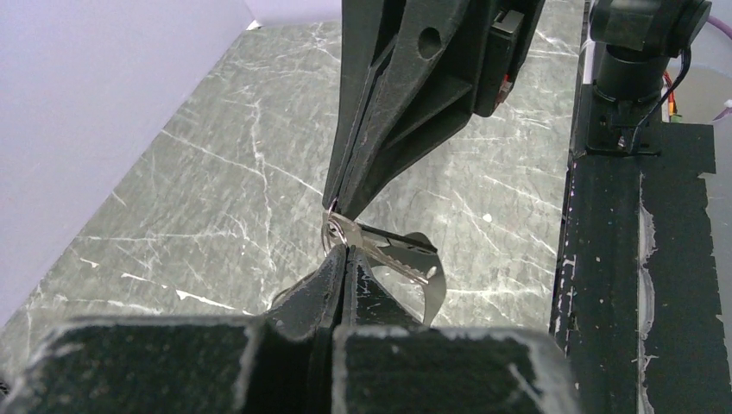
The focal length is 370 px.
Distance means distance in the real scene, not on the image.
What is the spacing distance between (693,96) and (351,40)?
468mm

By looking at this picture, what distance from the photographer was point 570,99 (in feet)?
1.521

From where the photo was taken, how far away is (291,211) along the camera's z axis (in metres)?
0.498

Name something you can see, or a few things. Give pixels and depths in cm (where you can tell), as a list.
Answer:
- black tag (434, 280): 17.9 cm
- silver key (400, 266)
- small silver keyring (331, 229)

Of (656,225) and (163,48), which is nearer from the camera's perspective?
(656,225)

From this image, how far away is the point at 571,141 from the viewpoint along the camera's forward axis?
0.432 m

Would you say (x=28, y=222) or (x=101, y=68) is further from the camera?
(x=101, y=68)

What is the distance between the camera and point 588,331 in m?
0.317

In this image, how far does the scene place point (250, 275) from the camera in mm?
458

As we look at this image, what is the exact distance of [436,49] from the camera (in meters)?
0.121

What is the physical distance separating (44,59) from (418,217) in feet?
1.954

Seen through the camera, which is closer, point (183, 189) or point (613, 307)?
point (613, 307)

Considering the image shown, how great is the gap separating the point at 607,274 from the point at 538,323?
0.256 feet

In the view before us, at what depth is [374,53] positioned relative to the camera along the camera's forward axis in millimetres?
131

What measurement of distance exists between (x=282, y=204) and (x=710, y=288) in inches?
17.85

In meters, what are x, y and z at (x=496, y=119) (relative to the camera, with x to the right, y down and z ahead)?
(0.171, -0.117, 0.482)

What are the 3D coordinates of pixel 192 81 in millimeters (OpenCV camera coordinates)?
(-360, -268, 774)

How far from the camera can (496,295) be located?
0.358 meters
